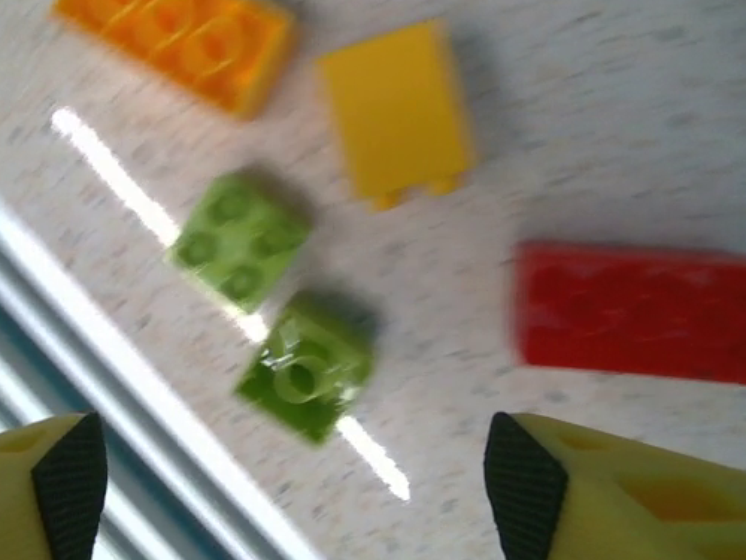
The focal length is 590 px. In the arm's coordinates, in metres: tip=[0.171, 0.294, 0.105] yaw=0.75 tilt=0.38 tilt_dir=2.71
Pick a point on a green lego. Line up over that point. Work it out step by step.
Green lego: pixel (308, 365)
Going straight down, the gripper lands at: (336, 308)
Offset right in the picture ≈ -0.007 m
Offset up in the picture ≈ -0.014 m
Picture right, in the arm's axes = (cos(yaw), sin(yaw)) = (cos(0.75), sin(0.75)) = (0.732, 0.682)
Picture up, in the arm's axes = (-sin(yaw), cos(yaw)) = (-0.682, 0.732)
Move = offset right × picture right + offset up × picture up = -0.007 × (0.732, 0.682) + (-0.014) × (-0.682, 0.732) = (0.004, -0.015) m
Target = tip + move = (0.171, 0.294) + (0.004, -0.015) = (0.175, 0.279) m
Length of the move = √(0.004² + (-0.015)²) = 0.016 m
Lined up to begin with (within 0.02 m)? 0.016 < 0.02, so yes
